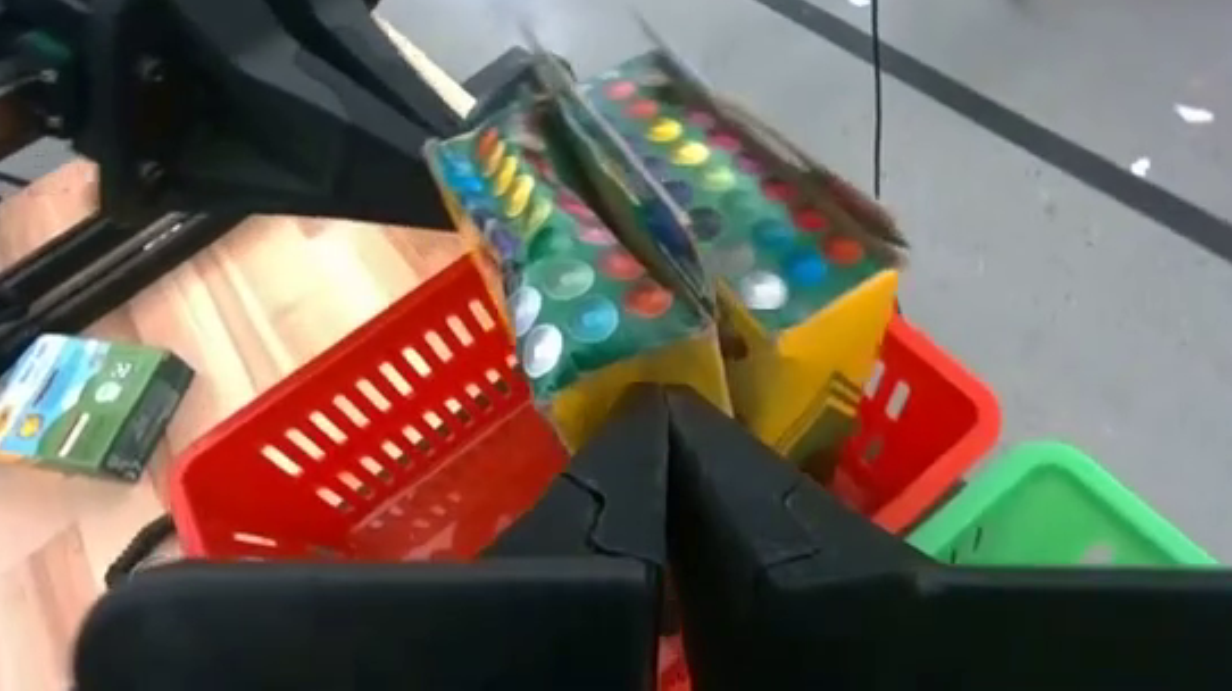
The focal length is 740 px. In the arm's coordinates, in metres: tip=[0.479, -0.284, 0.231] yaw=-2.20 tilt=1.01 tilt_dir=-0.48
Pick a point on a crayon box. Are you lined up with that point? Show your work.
Crayon box: at (653, 239)
Going straight down, the gripper lands at: (671, 411)
Gap right in the picture ≈ 0.000 m
Gap up in the picture ≈ 0.024 m
Picture right, in the arm's axes = (cos(yaw), sin(yaw)) = (cos(-2.20), sin(-2.20)) = (-0.589, -0.808)
Picture up, in the arm's axes = (-sin(yaw), cos(yaw)) = (0.808, -0.589)
Move = gap right · picture right + gap up · picture up = 0.000 · (-0.589, -0.808) + 0.024 · (0.808, -0.589) = (0.019, -0.014) m
Goal = tip + move = (0.479, -0.284) + (0.019, -0.014) = (0.498, -0.298) m
Distance to move = √(0.019² + (-0.014)²) = 0.024 m
Lined up (within 0.02 m)? 0.024 ≥ 0.02, so no
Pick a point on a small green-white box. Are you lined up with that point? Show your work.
Small green-white box: at (80, 401)
Going straight down, the gripper lands at: (671, 411)
Gap right in the picture ≈ -0.353 m
Gap up in the picture ≈ 0.136 m
Picture right, in the arm's axes = (cos(yaw), sin(yaw)) = (cos(-2.20), sin(-2.20)) = (-0.589, -0.808)
Picture up, in the arm's axes = (-sin(yaw), cos(yaw)) = (0.808, -0.589)
Move = gap right · picture right + gap up · picture up = -0.353 · (-0.589, -0.808) + 0.136 · (0.808, -0.589) = (0.318, 0.205) m
Goal = tip + move = (0.479, -0.284) + (0.318, 0.205) = (0.797, -0.079) m
Distance to move = √(0.318² + 0.205²) = 0.378 m
Lined up (within 0.02 m)? 0.378 ≥ 0.02, so no
